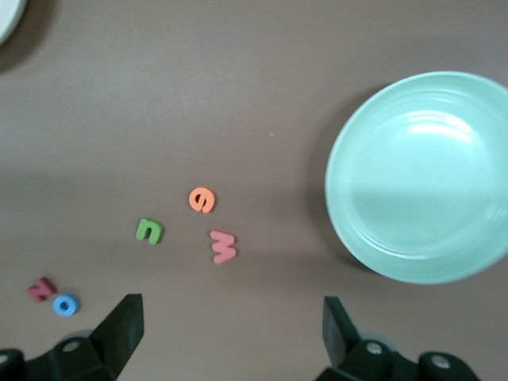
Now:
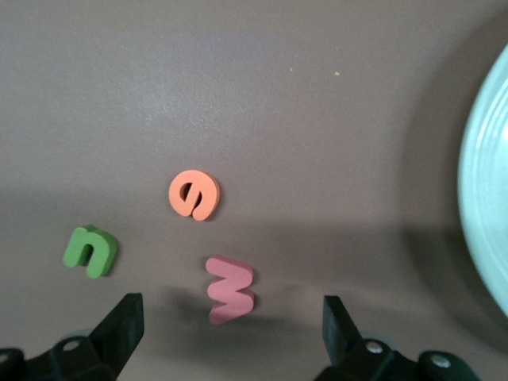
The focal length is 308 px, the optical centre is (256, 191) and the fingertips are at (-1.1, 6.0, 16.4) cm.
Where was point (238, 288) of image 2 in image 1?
[227, 245]
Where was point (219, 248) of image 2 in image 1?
[216, 226]
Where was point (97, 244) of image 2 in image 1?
[153, 227]
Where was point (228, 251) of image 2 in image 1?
[221, 227]
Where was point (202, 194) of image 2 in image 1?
[206, 200]
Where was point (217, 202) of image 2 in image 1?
[214, 203]
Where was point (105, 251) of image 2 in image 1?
[157, 230]
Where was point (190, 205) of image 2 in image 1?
[200, 205]
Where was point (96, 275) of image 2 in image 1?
[154, 243]
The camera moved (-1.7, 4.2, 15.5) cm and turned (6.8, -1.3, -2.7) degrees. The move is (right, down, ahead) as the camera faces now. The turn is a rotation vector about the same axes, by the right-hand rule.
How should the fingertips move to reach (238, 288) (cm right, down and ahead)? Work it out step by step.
Same point in image 1: (227, 245)
Lens distortion: small
Without the rotation = (227, 245) rotated by (-6.8, 1.3, 2.7) degrees = (230, 282)
Shift in x = 230 - 238 = -8 px, too small to triangulate
Estimated depth ≈ 16.3 cm
Right of the camera = (x - centre x) · depth / focal length = (238 - 256) · 16.3 / 308 = -1.0 cm
Down from the camera = (y - centre y) · depth / focal length = (288 - 191) · 16.3 / 308 = 5.1 cm
Offset = (right, down, depth) - fingertips = (-1.0, 5.1, 16.3) - (-1.1, 6.0, 16.4) = (0.1, -0.9, -0.1) cm
Would the fingertips close on that exact spot? yes
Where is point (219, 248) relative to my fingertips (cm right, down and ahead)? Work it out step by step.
Same point in image 1: (216, 226)
Lens distortion: small, but there's too little parallax to triangulate reliably
Estimated depth ≈ 16.8 cm
Right of the camera = (x - centre x) · depth / focal length = (219 - 256) · 16.8 / 308 = -2.0 cm
Down from the camera = (y - centre y) · depth / focal length = (248 - 191) · 16.8 / 308 = 3.1 cm
Offset = (right, down, depth) - fingertips = (-2.0, 3.1, 16.8) - (-1.1, 6.0, 16.4) = (-0.9, -2.9, 0.4) cm
Would the fingertips close on that exact spot? no
